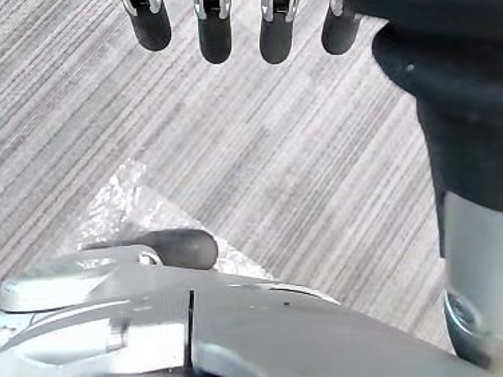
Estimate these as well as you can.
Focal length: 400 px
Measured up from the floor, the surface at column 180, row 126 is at 0.0 cm.
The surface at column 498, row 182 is 48.3 cm above the floor.
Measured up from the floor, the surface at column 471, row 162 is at 48.3 cm.
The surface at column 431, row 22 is 49.1 cm above the floor.
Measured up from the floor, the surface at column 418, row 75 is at 48.5 cm.
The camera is 54.0 cm above the floor.
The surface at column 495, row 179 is 48.3 cm above the floor.
